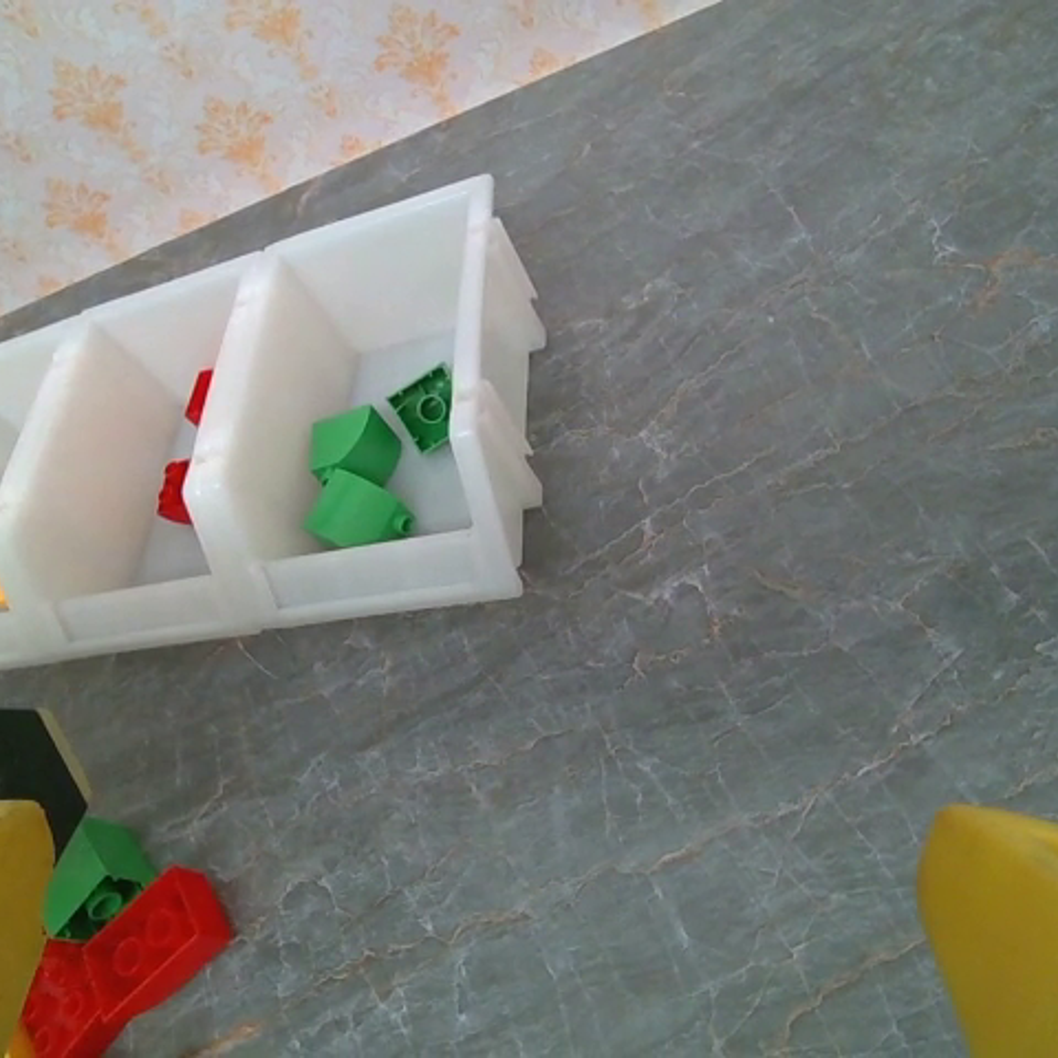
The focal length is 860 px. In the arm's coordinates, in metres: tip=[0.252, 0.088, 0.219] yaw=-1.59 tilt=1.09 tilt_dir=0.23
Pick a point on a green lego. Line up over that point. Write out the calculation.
Green lego: pixel (102, 871)
Spot straight below the gripper: (791, 992)
Offset right in the picture ≈ -0.246 m
Offset up in the picture ≈ 0.048 m
Picture right, in the arm's axes = (cos(yaw), sin(yaw)) = (cos(-1.59), sin(-1.59)) = (-0.019, -1.000)
Picture up, in the arm's axes = (-sin(yaw), cos(yaw)) = (1.000, -0.019)
Move = offset right * picture right + offset up * picture up = -0.246 * (-0.019, -1.000) + 0.048 * (1.000, -0.019) = (0.053, 0.245) m
Goal = tip + move = (0.252, 0.088) + (0.053, 0.245) = (0.305, 0.333) m
Distance to move = sqrt(0.053^2 + 0.245^2) = 0.251 m
Lined up before moving (within 0.02 m)? 0.251 >= 0.02, so no
